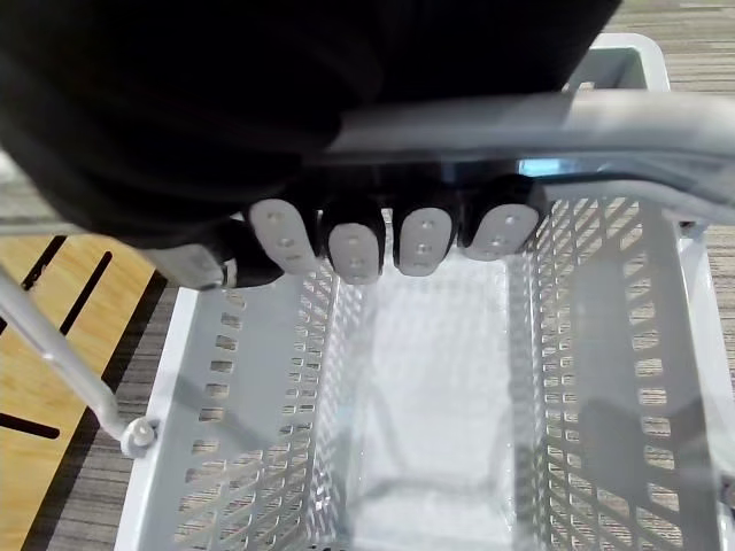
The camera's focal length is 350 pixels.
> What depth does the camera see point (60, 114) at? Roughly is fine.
45 millimetres.
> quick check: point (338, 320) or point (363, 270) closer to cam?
Point (363, 270).
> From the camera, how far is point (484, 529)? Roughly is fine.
303 millimetres.
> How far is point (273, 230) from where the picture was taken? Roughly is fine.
82 millimetres.
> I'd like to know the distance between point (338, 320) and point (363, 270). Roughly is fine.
293 millimetres.
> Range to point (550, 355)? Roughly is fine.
306 millimetres.
